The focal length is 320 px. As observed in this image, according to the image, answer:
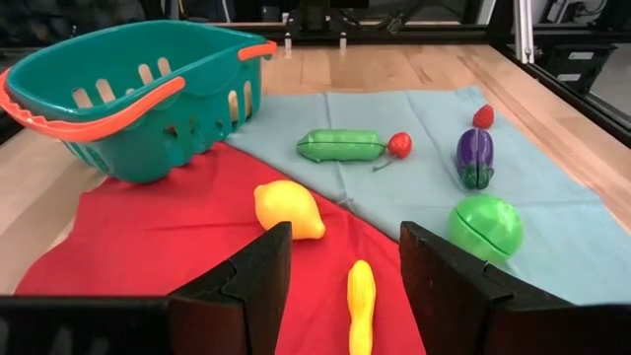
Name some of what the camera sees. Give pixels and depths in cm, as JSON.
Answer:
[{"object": "strawberry", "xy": [482, 116], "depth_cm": 36.9}, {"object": "green cucumber", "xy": [341, 145], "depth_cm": 31.2}, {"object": "small red fruit", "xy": [400, 145], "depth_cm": 32.1}, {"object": "blue cloth", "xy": [552, 246], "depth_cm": 23.8}, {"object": "purple eggplant", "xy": [476, 157], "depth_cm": 28.9}, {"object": "lemon", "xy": [287, 209], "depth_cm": 23.1}]

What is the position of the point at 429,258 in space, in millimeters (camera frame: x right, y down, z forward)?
(28, 20, 81)

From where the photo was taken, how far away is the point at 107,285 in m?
0.21

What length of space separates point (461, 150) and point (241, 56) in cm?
23.1

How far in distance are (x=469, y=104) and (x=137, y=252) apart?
414mm

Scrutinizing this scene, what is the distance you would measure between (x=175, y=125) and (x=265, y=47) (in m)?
0.12

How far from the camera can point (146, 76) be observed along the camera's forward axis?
384mm

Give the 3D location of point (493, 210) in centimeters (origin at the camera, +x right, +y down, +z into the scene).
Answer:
(11.7, 2.0, 21.1)

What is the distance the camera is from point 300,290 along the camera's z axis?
0.685 ft

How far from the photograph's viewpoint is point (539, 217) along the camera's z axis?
0.26m

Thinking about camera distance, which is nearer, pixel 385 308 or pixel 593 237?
pixel 385 308

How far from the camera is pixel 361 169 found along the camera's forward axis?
314 mm

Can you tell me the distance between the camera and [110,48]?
1.132 ft

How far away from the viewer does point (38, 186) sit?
11.86 inches

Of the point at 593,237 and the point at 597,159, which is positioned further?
the point at 597,159

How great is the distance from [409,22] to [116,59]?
56.1 cm

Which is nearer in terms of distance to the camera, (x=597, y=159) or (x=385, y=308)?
(x=385, y=308)

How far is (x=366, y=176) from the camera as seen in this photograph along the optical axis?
1.004 ft
